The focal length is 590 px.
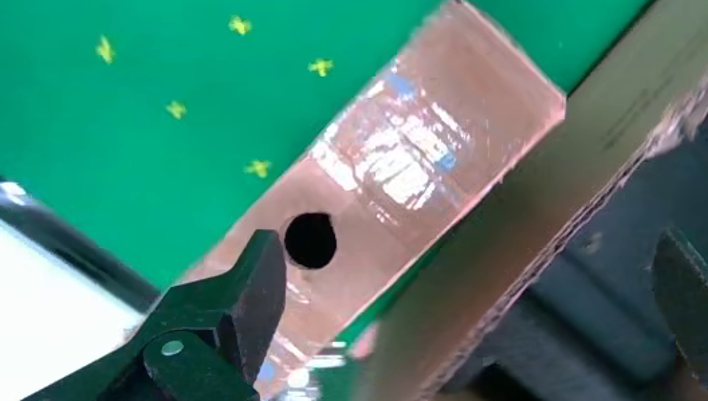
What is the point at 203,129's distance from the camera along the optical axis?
1.447ft

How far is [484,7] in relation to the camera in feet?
1.28

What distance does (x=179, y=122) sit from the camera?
1.452 feet

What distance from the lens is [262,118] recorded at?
43.2 cm

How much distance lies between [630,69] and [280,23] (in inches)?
9.21

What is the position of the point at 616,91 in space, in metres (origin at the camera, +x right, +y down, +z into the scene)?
(0.140, -0.058, 0.297)

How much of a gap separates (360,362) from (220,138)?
20.0 cm

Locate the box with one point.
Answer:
(397, 165)

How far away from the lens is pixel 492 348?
407 millimetres

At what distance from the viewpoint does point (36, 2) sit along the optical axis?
0.44 meters

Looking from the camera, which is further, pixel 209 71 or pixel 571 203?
pixel 209 71

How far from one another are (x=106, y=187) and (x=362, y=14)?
23.0 cm

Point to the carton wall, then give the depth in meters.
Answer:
(610,138), 0.253 meters

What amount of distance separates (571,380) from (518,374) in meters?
0.04

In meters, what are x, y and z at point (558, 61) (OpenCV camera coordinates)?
(0.141, -0.096, 0.389)

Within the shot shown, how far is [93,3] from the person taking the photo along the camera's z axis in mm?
431

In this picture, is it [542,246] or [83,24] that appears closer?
[542,246]

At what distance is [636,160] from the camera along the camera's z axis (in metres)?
0.22
